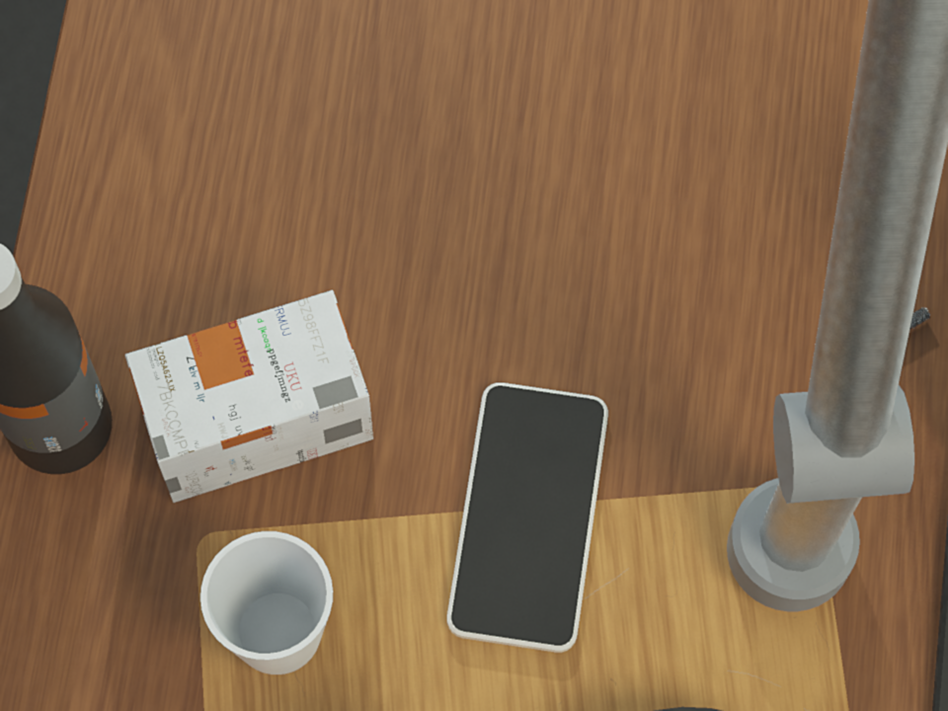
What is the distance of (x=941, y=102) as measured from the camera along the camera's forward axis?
925mm

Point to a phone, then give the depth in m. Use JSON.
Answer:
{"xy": [527, 517], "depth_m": 1.317}

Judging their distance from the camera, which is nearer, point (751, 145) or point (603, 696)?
point (603, 696)

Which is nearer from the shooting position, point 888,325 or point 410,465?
point 888,325

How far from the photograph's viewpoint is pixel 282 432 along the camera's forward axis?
1.28m

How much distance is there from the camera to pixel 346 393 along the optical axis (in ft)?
4.17

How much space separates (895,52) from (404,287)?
51.6 cm

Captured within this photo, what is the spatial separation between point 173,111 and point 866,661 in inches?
20.31

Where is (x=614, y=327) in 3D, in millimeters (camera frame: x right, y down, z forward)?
(81, -16, 1365)

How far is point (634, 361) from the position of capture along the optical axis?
1358mm

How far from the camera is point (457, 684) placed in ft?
4.24

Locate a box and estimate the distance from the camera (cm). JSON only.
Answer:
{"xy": [252, 396], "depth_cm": 126.9}

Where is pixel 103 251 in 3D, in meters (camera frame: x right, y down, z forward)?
(-0.216, -0.061, 1.379)

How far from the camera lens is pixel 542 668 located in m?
1.30

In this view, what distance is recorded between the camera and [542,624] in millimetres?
1296

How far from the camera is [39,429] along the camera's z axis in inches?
49.47

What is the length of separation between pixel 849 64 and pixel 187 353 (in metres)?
0.44

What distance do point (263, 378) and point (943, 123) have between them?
461 mm

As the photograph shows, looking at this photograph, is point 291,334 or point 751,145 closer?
point 291,334
